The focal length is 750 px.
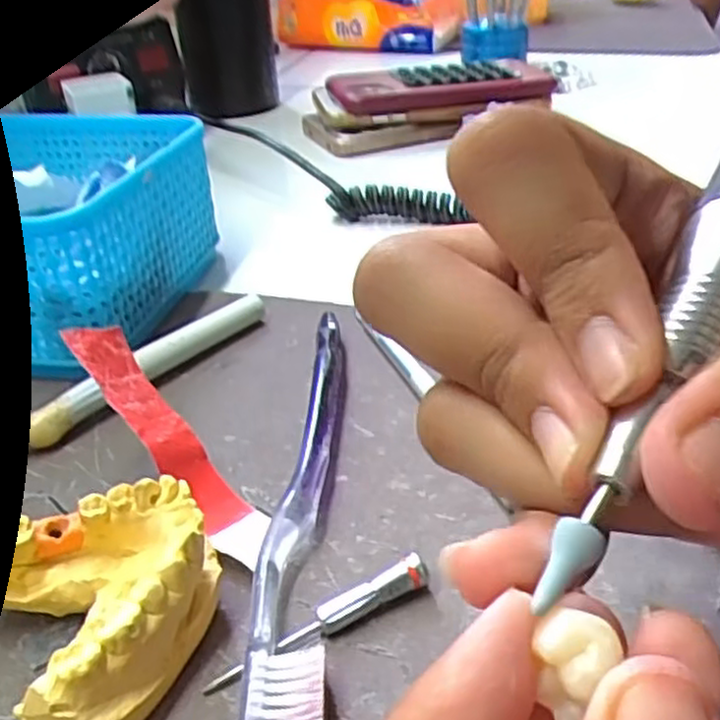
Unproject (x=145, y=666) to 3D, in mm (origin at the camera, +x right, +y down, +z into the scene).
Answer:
(-47, 67, 165)

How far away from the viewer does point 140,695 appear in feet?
0.534

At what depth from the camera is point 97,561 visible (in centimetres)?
19.3

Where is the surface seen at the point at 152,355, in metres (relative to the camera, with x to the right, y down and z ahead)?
(-0.075, -0.002, 0.274)

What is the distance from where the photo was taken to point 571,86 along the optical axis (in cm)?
60.3

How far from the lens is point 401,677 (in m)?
0.175

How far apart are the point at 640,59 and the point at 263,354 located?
0.542 metres

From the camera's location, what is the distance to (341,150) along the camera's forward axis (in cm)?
48.2

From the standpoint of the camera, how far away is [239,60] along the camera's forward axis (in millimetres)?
561

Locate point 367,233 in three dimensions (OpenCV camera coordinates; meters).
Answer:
(0.004, -0.067, 0.397)

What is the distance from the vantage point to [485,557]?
0.308 feet

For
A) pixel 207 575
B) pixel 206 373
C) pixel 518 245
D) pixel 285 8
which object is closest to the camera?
pixel 518 245

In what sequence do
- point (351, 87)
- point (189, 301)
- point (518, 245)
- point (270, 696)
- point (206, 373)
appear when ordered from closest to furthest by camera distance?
point (518, 245) < point (270, 696) < point (206, 373) < point (189, 301) < point (351, 87)

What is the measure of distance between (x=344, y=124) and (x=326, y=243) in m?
0.119

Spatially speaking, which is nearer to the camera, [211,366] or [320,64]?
[211,366]

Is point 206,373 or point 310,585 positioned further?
point 206,373

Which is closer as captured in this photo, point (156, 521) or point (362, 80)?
point (156, 521)

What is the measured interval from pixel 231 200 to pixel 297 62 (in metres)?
0.367

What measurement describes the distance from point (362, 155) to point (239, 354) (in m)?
0.232

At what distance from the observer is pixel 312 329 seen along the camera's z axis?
0.998ft

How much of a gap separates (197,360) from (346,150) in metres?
0.243

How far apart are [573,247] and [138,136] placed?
29.1 cm

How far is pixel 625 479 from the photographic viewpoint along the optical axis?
9.5cm
